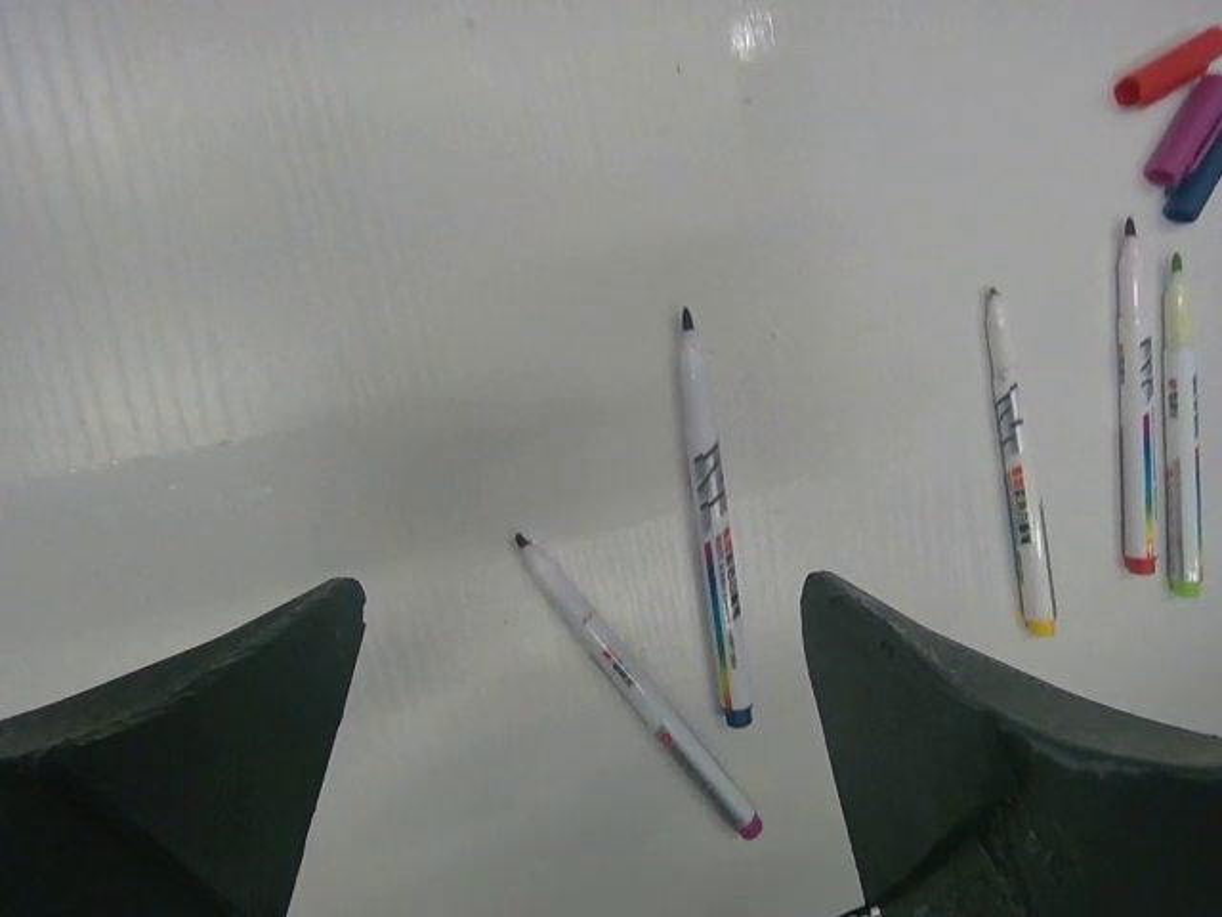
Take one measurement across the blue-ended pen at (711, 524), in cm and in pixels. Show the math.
Real size ≈ 13.4 cm
Opposite edges: (685, 308), (737, 729)
Size in pixels = √((737 - 685)² + (729 - 308)²) = 424 px
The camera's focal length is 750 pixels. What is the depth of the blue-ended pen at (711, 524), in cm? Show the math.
Depth = focal length · real size / size in pixels = 750 · 13.4 / 424 = 23.7 cm
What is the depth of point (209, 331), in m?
0.190
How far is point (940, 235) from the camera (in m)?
0.249
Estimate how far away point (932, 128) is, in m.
0.243
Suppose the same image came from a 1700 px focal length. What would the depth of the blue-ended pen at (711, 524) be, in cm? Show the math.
Depth = focal length · real size / size in pixels = 1700 · 13.4 / 424 = 53.7 cm
